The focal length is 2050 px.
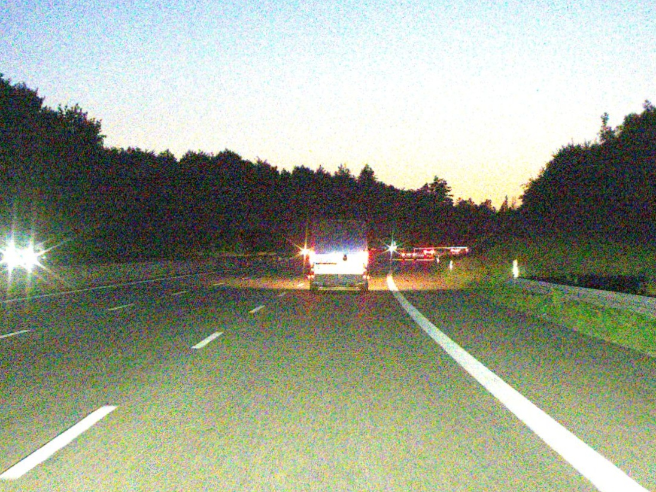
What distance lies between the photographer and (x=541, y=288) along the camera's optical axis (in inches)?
2258

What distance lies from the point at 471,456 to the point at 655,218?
65.5 m

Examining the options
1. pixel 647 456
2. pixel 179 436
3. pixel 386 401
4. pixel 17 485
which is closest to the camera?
pixel 17 485

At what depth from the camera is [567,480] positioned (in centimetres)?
1364

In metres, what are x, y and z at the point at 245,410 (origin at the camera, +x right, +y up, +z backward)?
(-0.77, -1.52, -19.05)

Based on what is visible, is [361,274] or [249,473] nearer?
[249,473]

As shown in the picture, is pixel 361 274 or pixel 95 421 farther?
pixel 361 274

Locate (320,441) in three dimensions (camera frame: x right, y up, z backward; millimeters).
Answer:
(-57, -1532, -16149)

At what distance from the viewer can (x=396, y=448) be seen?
15.6 metres

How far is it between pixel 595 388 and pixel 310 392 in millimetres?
3314

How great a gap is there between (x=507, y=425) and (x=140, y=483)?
17.3 ft

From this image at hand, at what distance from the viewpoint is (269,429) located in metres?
17.4

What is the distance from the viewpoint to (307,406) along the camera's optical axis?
19672 millimetres

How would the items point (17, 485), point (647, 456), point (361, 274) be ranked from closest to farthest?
point (17, 485) < point (647, 456) < point (361, 274)

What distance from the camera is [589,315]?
41.3 meters

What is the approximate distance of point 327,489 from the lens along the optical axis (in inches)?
511

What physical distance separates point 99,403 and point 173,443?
3.73m

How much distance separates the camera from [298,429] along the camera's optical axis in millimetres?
17296

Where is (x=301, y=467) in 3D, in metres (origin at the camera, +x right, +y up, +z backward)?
(-0.18, -1.53, -14.25)

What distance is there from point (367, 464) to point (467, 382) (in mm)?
8971

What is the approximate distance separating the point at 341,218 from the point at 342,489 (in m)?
55.4

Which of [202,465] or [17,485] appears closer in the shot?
[17,485]

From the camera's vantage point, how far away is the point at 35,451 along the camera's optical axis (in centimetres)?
1521
